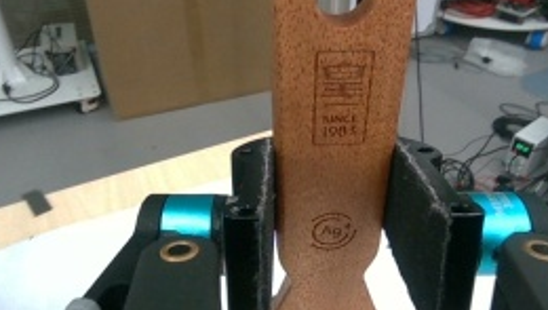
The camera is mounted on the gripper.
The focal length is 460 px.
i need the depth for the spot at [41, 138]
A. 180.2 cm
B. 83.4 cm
A
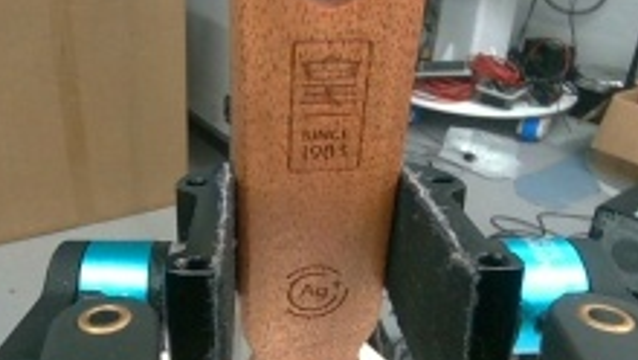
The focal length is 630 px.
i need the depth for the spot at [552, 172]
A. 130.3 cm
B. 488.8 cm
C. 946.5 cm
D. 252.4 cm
D
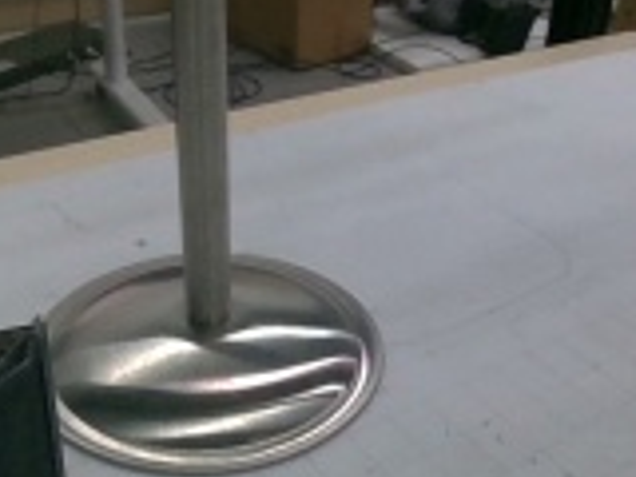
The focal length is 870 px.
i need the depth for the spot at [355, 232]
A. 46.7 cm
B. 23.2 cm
A
